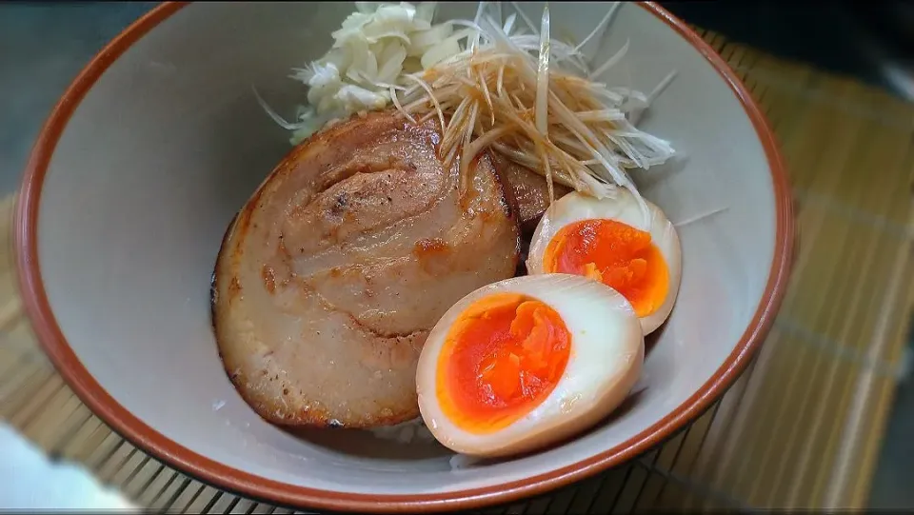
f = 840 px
Can you tell how far the soft-boiled egg half @ (526, 364) is from the camera? (in mm) A rough figure will do. 189
Depth check: which is nearer the camera, the chashu pork @ (352, 271) or the white egg white @ (578, 383)? white egg white
Could you check if the orange egg yolk @ (501, 361) is closer to the camera than 300 mm? Write 1 for yes and 0 for no. 1
